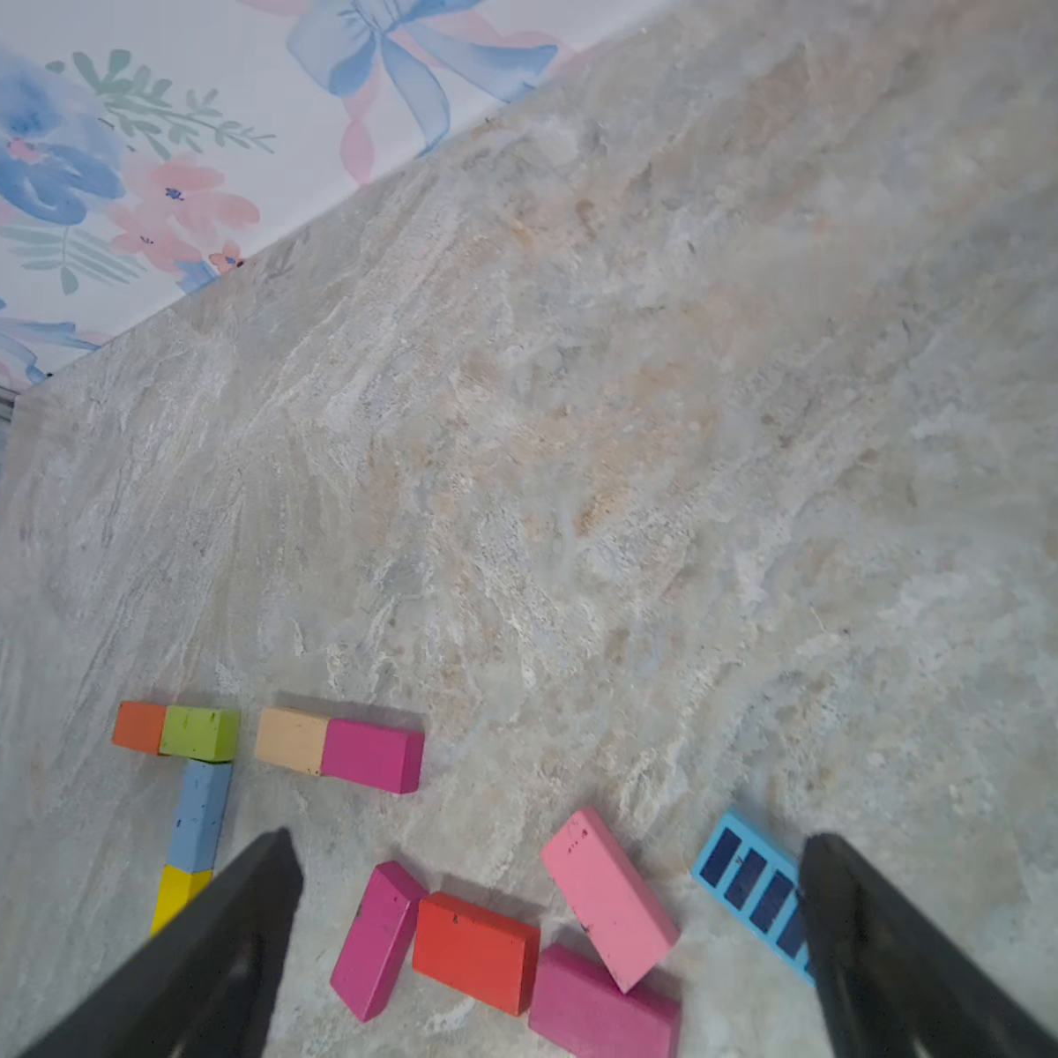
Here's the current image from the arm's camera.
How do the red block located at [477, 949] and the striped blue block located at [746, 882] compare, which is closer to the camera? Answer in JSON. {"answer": "striped blue block"}
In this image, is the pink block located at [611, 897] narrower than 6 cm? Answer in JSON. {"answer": true}
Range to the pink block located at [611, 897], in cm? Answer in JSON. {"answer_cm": 25.4}
